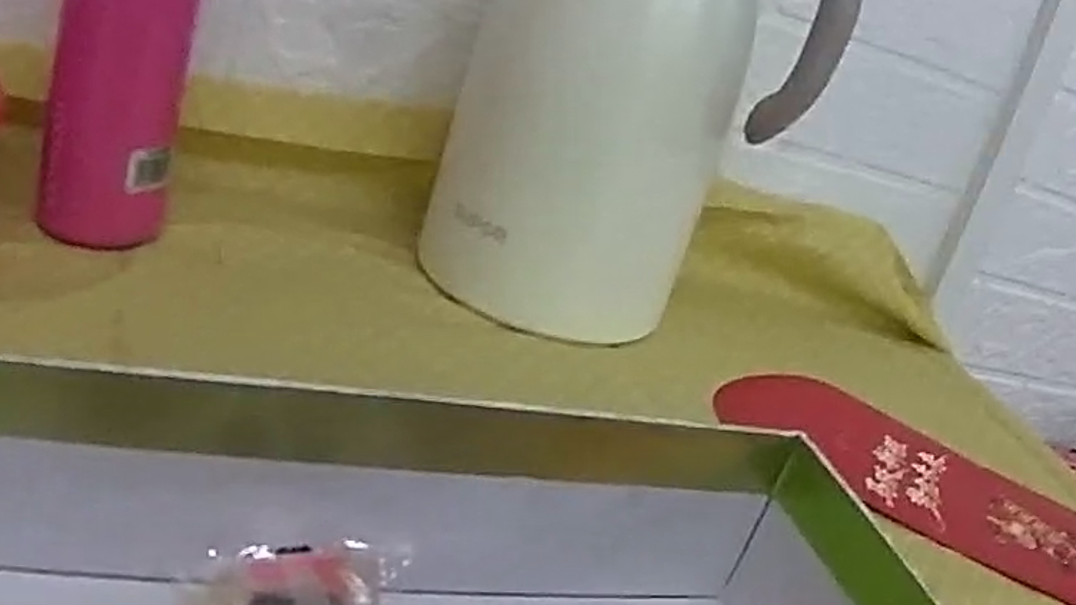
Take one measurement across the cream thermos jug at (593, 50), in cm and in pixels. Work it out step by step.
Physical span: about 14.4 cm
Edge pixels: (491, 0), (770, 137)
Apparent span = sqrt((770 - 491)^2 + (137 - 0)^2) = 311 px
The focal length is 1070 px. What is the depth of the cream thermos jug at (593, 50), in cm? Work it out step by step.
Depth = focal length * physical span / apparent span = 1070 * 14.4 / 311 = 49.5 cm
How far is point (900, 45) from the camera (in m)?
0.620
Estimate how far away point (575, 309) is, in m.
0.507
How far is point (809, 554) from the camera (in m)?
0.317
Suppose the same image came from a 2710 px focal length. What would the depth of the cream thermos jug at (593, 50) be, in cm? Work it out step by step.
Depth = focal length * physical span / apparent span = 2710 * 14.4 / 311 = 125.5 cm
